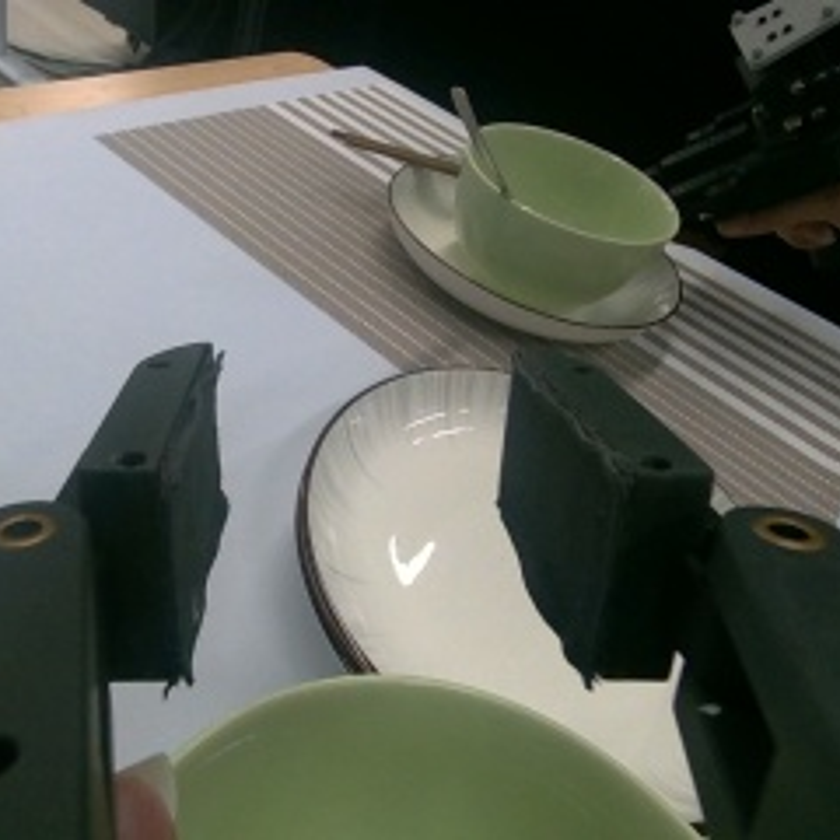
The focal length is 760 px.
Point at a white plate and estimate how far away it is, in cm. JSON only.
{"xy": [642, 306], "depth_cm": 42.4}
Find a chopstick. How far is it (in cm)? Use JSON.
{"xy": [400, 152], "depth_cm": 51.0}
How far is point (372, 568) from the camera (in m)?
0.264
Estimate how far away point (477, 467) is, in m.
0.315
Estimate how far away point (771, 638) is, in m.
0.061
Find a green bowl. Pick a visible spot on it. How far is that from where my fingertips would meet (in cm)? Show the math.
Where the fingertips would meet: at (381, 432), depth ≈ 11.2 cm
Green bowl: at (369, 757), depth ≈ 15.3 cm
Ahead = object depth - fingertip depth = 15.3 - 11.2 = 4.1 cm
Right of the fingertips ≈ 0.1 cm
Down from the fingertips ≈ 6.7 cm
Straight-line distance = sqrt(ahead^2 + right^2 + down^2) = sqrt(4.1^2 + 0.1^2 + 6.7^2) = 7.9 cm
